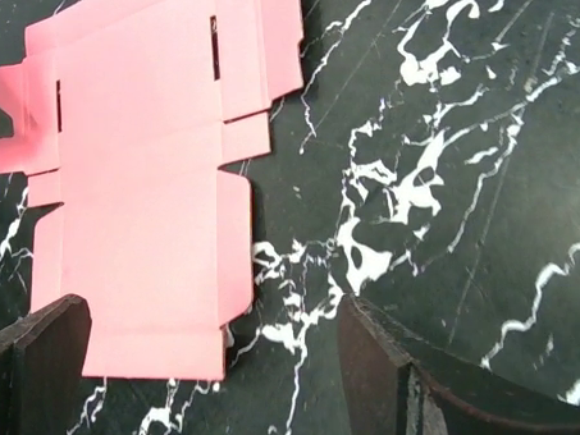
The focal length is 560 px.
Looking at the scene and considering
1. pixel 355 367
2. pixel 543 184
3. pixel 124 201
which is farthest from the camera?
pixel 124 201

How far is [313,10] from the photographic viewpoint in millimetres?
265

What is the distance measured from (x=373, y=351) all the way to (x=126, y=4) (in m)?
0.288

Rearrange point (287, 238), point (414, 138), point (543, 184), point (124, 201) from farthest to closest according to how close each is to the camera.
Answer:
point (124, 201) → point (287, 238) → point (414, 138) → point (543, 184)

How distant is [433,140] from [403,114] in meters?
0.017

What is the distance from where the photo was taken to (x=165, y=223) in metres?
0.291

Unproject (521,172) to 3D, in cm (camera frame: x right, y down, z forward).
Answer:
(8.5, -1.6, 21.4)

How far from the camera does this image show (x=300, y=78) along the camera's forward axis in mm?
257

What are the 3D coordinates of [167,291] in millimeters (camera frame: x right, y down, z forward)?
(-64, 38, 283)

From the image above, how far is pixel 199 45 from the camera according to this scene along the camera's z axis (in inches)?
11.58

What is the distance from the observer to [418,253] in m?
0.228

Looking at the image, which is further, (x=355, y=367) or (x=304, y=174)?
(x=304, y=174)

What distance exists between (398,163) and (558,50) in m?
0.069

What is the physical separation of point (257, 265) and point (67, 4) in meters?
0.229

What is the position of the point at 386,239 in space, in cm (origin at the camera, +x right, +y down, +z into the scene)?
(3.9, 1.0, 23.5)

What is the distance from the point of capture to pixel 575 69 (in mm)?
210

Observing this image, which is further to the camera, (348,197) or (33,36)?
(33,36)

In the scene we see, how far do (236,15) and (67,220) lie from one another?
0.518 ft

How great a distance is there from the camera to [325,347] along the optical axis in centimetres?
24.1

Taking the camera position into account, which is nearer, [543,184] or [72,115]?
[543,184]

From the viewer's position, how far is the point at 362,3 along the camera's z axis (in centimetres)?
25.3

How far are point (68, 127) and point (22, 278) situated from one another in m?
0.103

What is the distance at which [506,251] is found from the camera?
0.213 m
